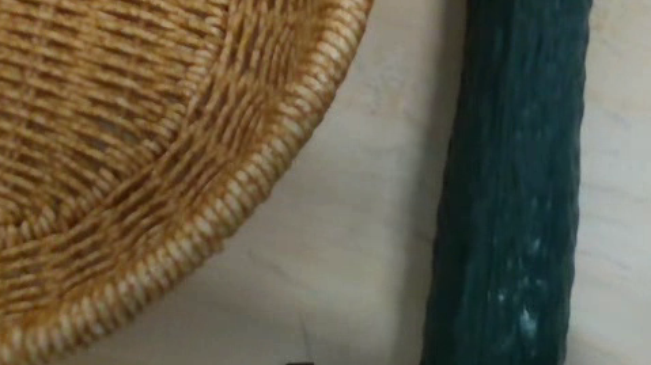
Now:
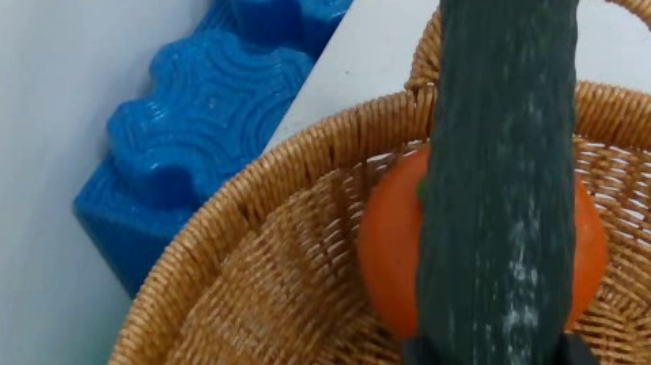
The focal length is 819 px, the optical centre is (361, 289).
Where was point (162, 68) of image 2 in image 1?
out of view
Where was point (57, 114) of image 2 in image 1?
out of view
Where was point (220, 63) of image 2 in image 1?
out of view
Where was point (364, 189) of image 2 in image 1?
out of view
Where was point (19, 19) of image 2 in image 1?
out of view
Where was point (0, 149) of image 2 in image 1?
out of view
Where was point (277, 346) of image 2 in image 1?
out of view
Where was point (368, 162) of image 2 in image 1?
out of view
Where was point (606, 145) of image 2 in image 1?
out of view
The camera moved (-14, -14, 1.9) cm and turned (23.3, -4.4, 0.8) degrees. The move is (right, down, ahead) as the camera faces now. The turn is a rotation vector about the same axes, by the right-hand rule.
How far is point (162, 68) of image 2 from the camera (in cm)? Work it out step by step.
Match in image 1: out of view, so can't triangulate
Estimated depth ≈ 73.6 cm
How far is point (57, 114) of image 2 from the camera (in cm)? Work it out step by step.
Match in image 1: out of view, so can't triangulate
Estimated depth ≈ 64.7 cm
